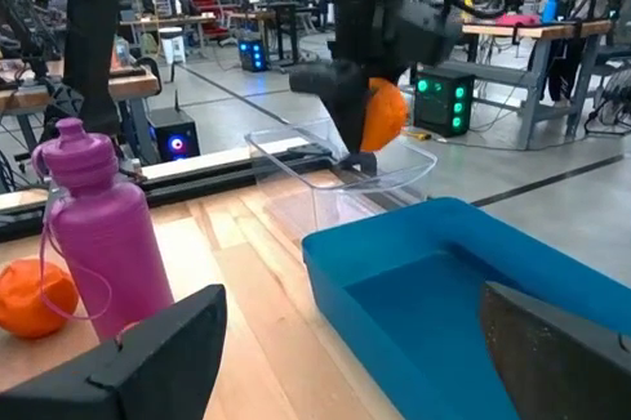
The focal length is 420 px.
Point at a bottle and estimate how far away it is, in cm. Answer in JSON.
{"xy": [97, 218], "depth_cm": 30.6}
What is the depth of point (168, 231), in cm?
55.4
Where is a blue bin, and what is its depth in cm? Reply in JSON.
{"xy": [401, 264], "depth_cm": 45.5}
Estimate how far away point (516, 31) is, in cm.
281.0
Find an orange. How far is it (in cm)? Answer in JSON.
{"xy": [14, 307], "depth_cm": 35.2}
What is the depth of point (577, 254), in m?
1.905
